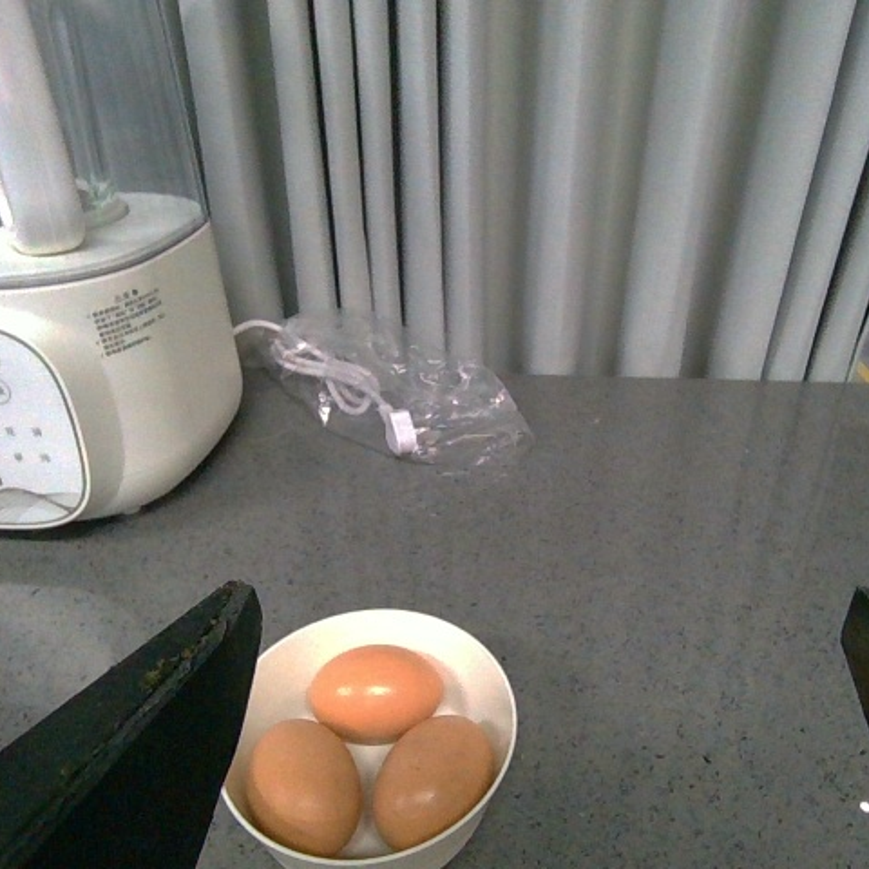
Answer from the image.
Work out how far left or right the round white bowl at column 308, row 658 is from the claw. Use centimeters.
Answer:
9 to the left
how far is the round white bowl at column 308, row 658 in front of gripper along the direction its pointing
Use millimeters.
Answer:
154
